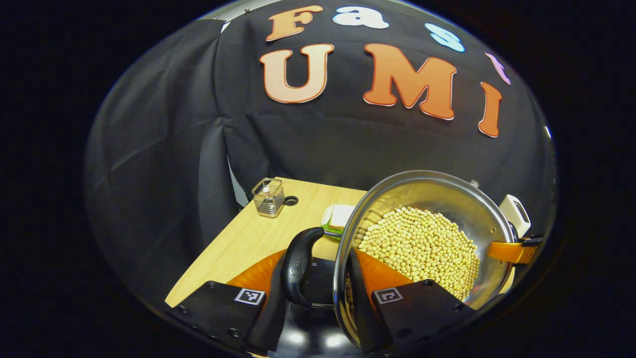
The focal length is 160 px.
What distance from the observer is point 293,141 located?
0.639m

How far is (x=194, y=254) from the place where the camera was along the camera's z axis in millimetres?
519

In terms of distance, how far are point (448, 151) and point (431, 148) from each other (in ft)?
0.266

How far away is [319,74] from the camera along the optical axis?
0.415m

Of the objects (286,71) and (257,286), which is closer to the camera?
(257,286)

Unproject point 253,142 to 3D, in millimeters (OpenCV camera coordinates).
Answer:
(-298, -197, 666)

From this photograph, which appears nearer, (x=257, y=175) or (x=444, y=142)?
(x=444, y=142)

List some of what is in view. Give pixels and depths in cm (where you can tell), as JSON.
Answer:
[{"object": "pot", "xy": [422, 199], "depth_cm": 19.6}, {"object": "induction cooktop", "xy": [310, 338]}, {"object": "glass container", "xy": [268, 197]}, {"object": "black side handle", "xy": [298, 266], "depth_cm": 9.9}]

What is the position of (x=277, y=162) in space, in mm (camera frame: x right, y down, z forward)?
(-191, -95, 719)

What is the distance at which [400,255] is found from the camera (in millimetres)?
149

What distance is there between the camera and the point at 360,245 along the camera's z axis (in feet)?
0.527

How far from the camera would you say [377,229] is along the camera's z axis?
180 mm

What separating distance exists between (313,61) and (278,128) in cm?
34.2

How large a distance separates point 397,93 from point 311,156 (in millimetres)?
446

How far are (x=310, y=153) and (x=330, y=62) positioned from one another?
0.423m

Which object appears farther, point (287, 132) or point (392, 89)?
point (287, 132)

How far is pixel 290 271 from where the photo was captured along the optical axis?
9.5 centimetres

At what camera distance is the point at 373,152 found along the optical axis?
0.574 meters
